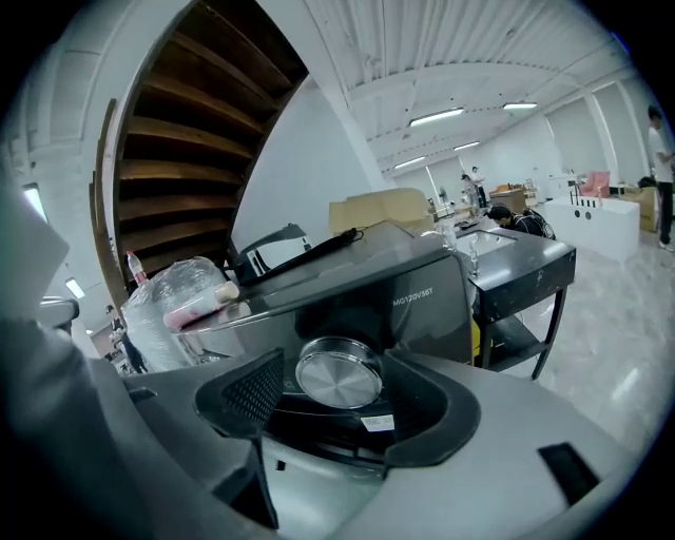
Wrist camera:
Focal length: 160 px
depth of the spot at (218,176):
1.10 meters.
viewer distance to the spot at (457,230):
1.06 meters.
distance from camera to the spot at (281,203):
1.49 meters.
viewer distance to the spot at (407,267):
0.10 meters.
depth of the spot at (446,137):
3.16 meters.
